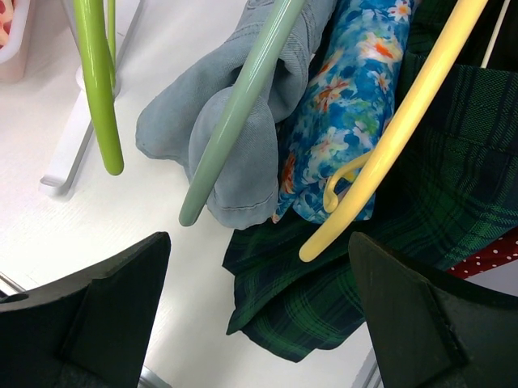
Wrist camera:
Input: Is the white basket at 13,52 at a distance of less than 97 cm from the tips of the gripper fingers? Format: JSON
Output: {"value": true}
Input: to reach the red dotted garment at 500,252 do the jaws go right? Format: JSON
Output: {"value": true}
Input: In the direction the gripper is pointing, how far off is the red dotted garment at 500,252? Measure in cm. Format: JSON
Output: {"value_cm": 5.7}
